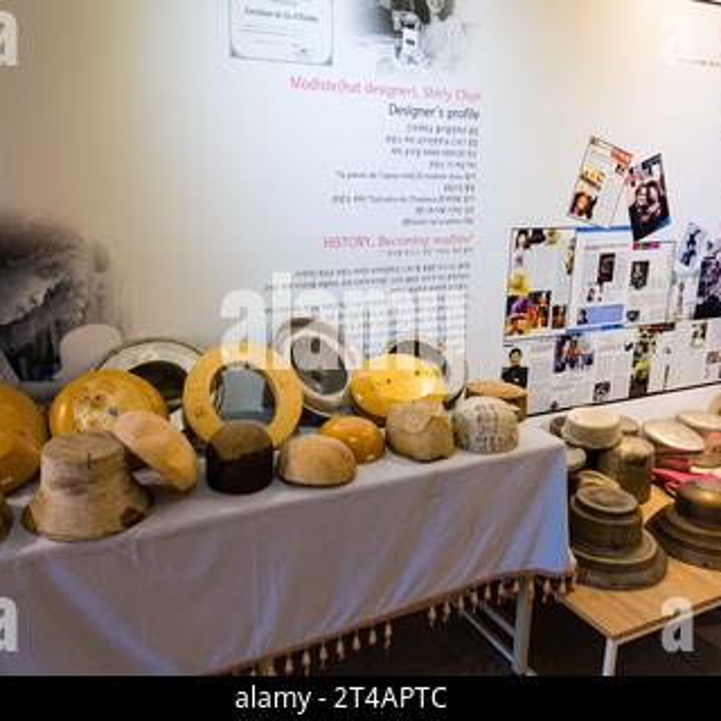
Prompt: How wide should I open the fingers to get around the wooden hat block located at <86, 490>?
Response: approximately 26.0 cm

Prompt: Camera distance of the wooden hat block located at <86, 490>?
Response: approximately 177.1 cm

